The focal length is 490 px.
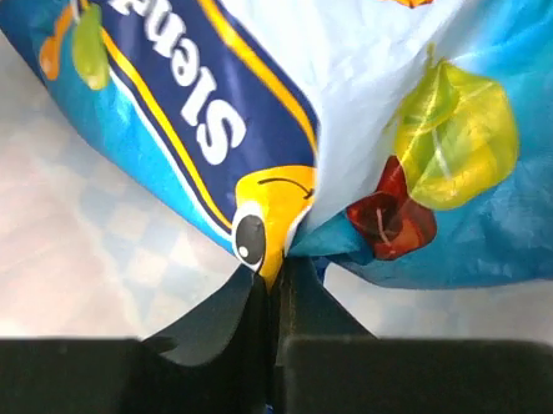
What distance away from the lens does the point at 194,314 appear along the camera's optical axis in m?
0.091

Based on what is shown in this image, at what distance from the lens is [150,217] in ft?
0.770

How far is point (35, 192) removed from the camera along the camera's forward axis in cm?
24.2

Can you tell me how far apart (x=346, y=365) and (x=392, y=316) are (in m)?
0.191

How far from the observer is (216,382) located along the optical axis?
4.3cm

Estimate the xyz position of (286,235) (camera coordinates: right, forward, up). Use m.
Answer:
(0.003, 0.122, -0.007)

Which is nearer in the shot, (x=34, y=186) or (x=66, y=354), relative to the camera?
(x=66, y=354)

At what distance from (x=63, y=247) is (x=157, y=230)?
0.158 ft

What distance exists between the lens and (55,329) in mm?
241

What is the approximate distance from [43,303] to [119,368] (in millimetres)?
235

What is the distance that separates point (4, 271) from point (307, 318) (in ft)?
0.688

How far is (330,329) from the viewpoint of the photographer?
8.1 cm

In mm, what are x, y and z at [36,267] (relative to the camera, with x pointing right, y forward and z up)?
(-116, 242, -29)

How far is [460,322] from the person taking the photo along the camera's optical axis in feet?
0.673

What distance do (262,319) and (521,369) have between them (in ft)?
0.195

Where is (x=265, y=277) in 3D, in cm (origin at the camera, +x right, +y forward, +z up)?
(-0.2, 11.3, -1.6)

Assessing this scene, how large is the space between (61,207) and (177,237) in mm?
59

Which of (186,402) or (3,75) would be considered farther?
(3,75)

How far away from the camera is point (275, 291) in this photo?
0.358ft

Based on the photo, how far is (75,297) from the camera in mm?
240

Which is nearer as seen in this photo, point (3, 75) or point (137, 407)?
point (137, 407)
